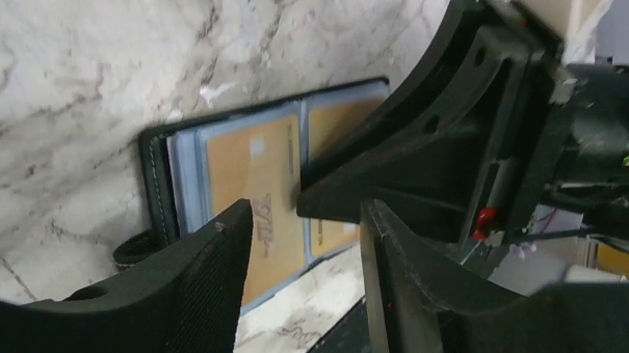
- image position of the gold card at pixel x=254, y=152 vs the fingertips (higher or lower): higher
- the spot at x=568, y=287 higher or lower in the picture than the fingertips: lower
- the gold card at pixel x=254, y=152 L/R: left
